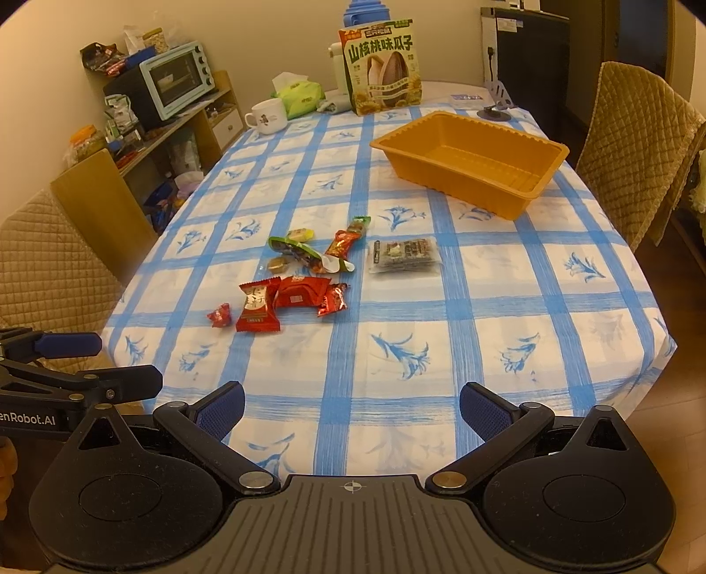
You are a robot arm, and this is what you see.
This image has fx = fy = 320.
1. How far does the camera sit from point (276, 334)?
35.8 cm
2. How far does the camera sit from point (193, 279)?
44.9 cm
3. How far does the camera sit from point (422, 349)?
31.8 cm
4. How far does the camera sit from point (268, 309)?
35.5 cm
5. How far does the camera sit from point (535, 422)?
7.5 cm
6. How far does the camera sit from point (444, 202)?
45.7 cm
